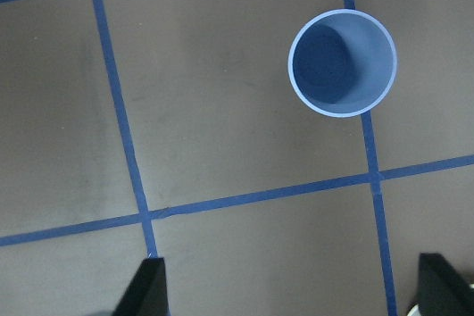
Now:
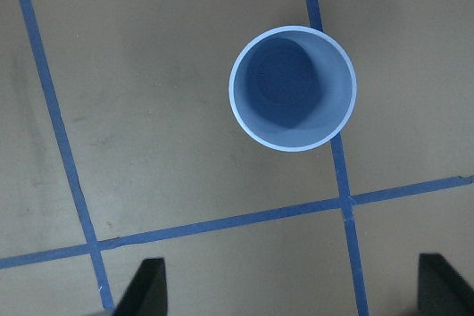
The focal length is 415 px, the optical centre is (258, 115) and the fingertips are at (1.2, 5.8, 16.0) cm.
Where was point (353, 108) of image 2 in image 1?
[392, 83]
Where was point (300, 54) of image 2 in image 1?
[338, 41]
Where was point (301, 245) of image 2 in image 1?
[333, 216]
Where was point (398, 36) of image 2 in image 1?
[423, 27]
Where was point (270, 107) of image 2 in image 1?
[312, 88]
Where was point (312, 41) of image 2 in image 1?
[354, 25]
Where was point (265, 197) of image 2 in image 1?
[301, 172]
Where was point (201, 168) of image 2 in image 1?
[245, 144]
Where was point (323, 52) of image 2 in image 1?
[363, 35]
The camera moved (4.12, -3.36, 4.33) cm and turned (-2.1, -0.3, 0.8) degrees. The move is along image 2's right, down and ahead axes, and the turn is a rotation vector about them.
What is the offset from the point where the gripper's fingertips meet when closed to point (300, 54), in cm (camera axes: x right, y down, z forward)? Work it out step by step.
Same point in image 1: (338, 41)
Lens distortion: small
With the camera's turn undone = (338, 41) rotated by (2.1, 0.3, -0.8) degrees = (340, 24)
Shift in x = 340 - 300 = 40 px
Pixels from centre = 340 - 258 = 82 px
Depth = (focal length × move right - pixels from centre × move ahead) / shift = (415 × 4.12 - 82 × 4.33) / 40 = (1709.8 - 355.06) / 40 = 1354.74 / 40 = 33.9 cm
Right of the camera = (x - centre x) × depth / focal length = (300 - 258) × 33.9 / 415 = 3.4 cm
Down from the camera = (y - centre y) × depth / focal length = (54 - 115) × 33.9 / 415 = -5.0 cm
From the fingertips = (right, down, depth) - fingertips = (3.4, -5.0, 33.9) - (1.2, 5.8, 16.0) = (2.2, -10.8, 17.9) cm
Between the fingers? no
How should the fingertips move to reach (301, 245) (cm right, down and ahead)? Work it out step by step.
Same point in image 1: (333, 216)
Lens distortion: small
With the camera's turn undone = (333, 216) rotated by (2.1, 0.3, -0.8) degrees = (336, 199)
Shift in y = 199 - 245 = -46 px
Pixels from centre = 199 - 115 = 84 px
Depth = (focal length × move down - pixels from centre × move ahead) / shift = (415 × (-3.36) - 84 × 4.33) / (-46) = (-1394.4 - 363.72) / (-46) = -1758.12 / (-46) = 38.2 cm
Right of the camera = (x - centre x) × depth / focal length = (301 - 258) × 38.2 / 415 = 4.0 cm
Down from the camera = (y - centre y) × depth / focal length = (245 - 115) × 38.2 / 415 = 12.0 cm
From the fingertips = (right, down, depth) - fingertips = (4.0, 12.0, 38.2) - (1.2, 5.8, 16.0) = (2.8, 6.2, 22.2) cm
Between the fingers? no
